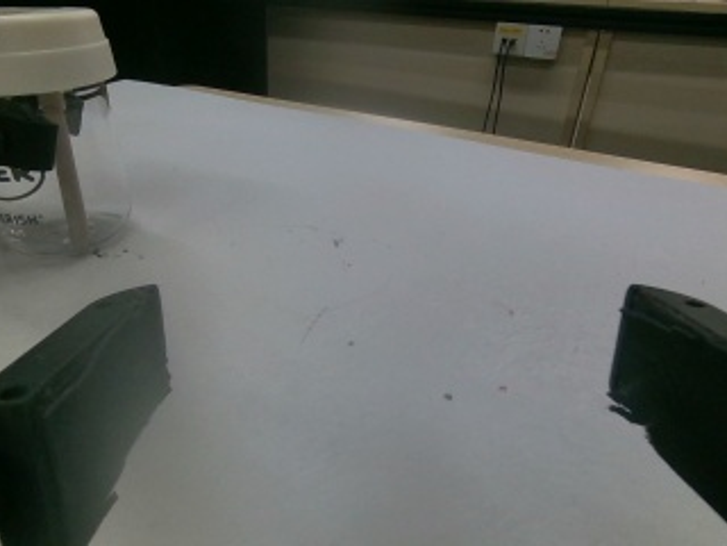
<question>The wall socket at (528, 39) closer than the jar at (51, 180)?</question>
<answer>no</answer>
<question>In the actual world, the spot at (441, 58) is how far from the jar at (51, 180) in mm?</question>
<answer>1411 millimetres</answer>
<question>What's the camera depth reading for the spot at (10, 278) in mm?</question>
<answer>240 millimetres</answer>
<question>Straight-line distance, the wall socket at (528, 39) to the spot at (132, 251) in mm?</question>
<answer>1370 millimetres</answer>
<question>What distance is the spot at (339, 219) from the camera at in mm?</question>
<answer>306 millimetres</answer>
